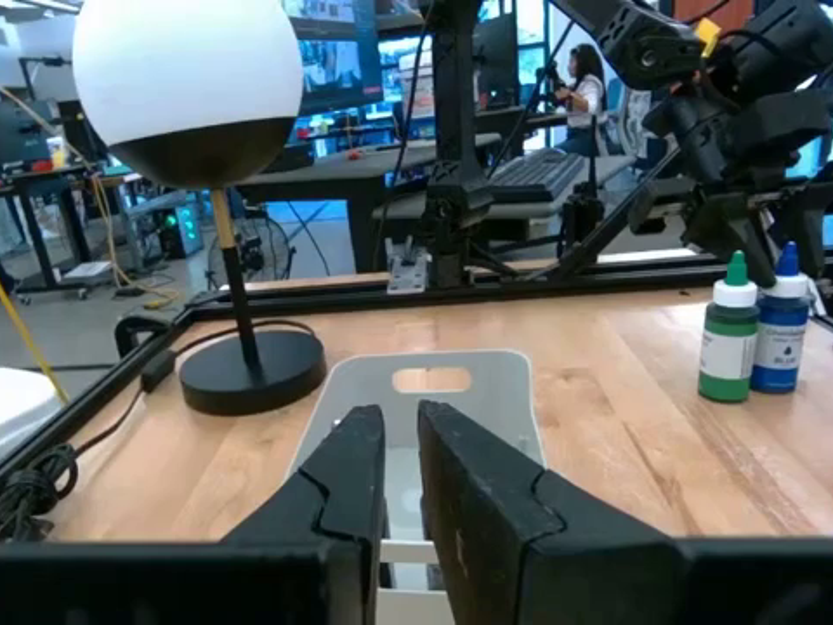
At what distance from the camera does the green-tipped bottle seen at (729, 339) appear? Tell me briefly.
I'd say 430 millimetres.
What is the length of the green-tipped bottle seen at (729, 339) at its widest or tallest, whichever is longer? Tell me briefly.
around 119 millimetres
